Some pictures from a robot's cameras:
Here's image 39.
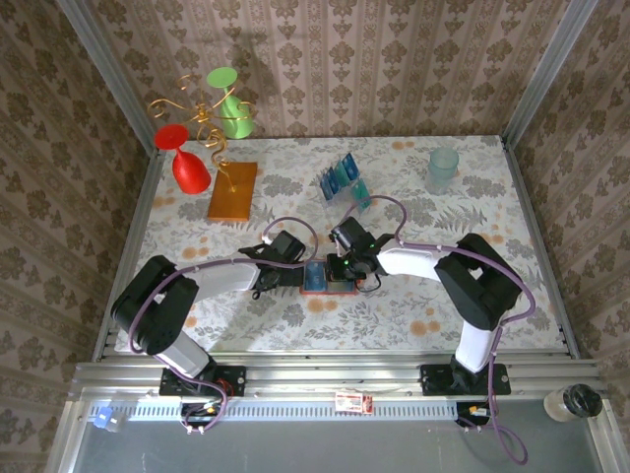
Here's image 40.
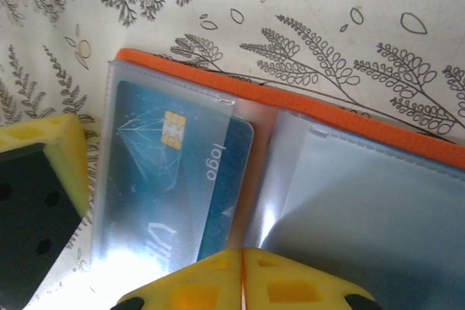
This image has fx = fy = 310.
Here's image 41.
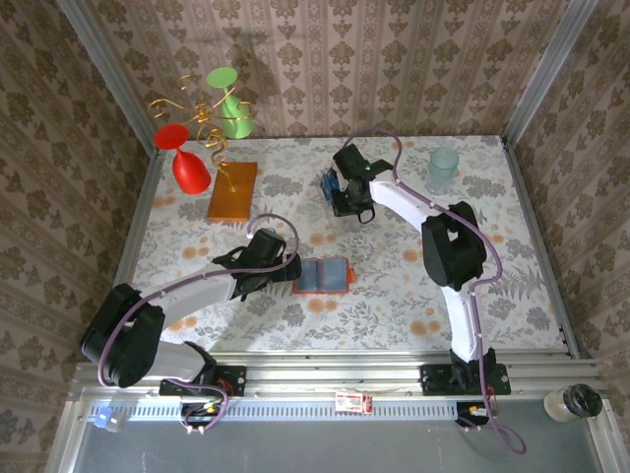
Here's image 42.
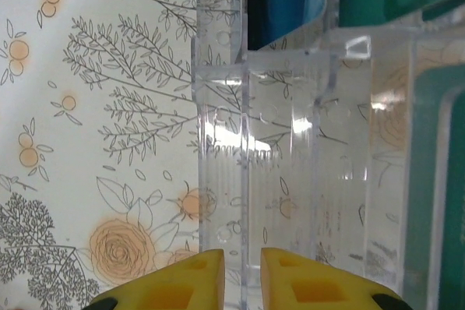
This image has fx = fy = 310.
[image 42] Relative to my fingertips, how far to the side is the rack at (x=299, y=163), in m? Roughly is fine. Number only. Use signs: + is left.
-0.03
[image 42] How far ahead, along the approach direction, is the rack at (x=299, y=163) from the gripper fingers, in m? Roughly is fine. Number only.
0.06
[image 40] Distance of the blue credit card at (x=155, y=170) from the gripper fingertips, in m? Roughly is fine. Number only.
0.05
